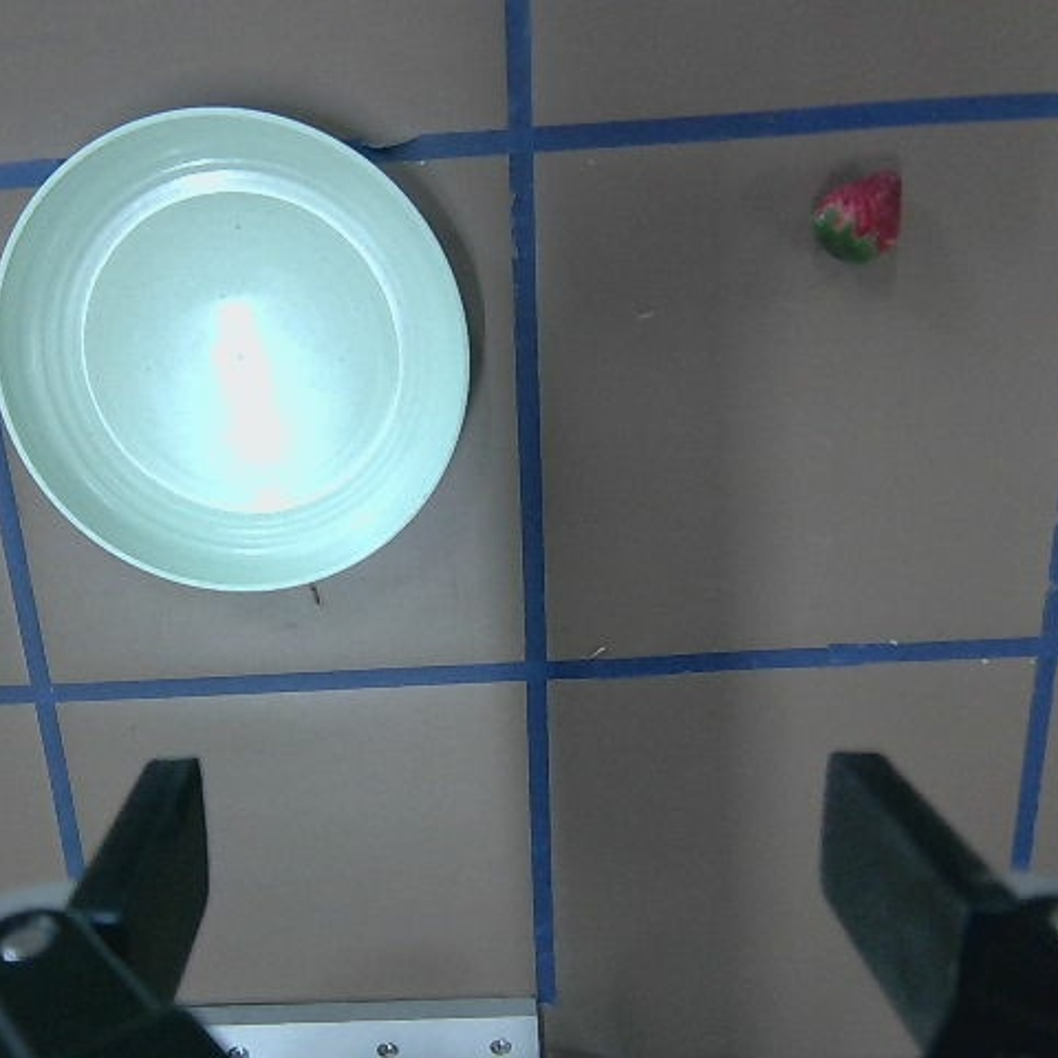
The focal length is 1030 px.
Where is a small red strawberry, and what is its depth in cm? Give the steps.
Pixel: (858, 214)
Edges: (857, 181), (857, 261)
Size in pixels = 261 − 181 = 80 px
True size ≈ 3.1 cm
Distance = focal length × true size / size in pixels = 1030 × 3.1 / 80 = 39.9 cm
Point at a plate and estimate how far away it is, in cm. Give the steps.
Pixel: (232, 347)
Edges: (229, 109), (229, 589)
Size in pixels = 589 − 109 = 480 px
True size ≈ 19.6 cm
Distance = focal length × true size / size in pixels = 1030 × 19.6 / 480 = 42.1 cm
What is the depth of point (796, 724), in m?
0.494
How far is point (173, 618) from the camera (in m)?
0.484
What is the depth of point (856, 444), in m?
0.452
